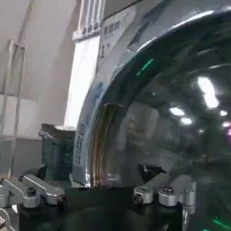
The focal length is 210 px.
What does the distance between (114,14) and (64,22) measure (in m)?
1.28

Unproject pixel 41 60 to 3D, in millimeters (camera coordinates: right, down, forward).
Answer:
(-583, -430, 1567)

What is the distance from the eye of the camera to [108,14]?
0.54 m

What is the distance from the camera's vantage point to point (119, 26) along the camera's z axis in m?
0.49

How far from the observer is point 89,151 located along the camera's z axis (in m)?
0.51

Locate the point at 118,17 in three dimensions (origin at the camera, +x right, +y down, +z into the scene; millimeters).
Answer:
(5, -233, 503)

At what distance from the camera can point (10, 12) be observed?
1.28 metres

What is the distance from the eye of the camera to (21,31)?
4.509 ft

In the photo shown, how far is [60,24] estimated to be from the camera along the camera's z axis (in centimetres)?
160.9

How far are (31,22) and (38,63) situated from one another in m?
0.29

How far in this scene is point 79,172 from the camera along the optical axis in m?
0.53

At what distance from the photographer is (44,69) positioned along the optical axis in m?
1.61

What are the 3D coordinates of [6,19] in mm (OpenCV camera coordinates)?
(-708, -626, 1270)

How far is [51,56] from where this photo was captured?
1632 mm
